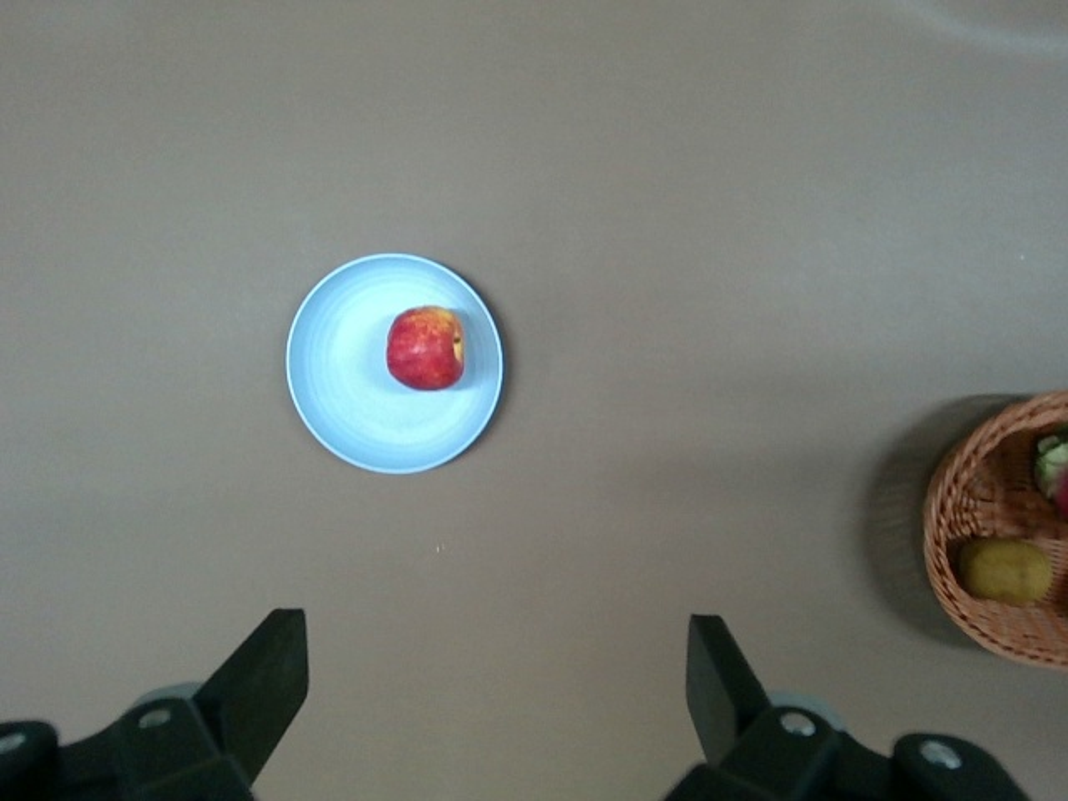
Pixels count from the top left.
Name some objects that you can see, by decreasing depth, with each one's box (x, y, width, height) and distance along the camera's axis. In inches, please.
- blue plate: [287, 254, 217, 220]; 24.0 in
- brown wicker basket: [924, 392, 144, 279]; 23.0 in
- brown potato: [958, 539, 95, 67]; 21.7 in
- red apple: [385, 305, 79, 85]; 21.1 in

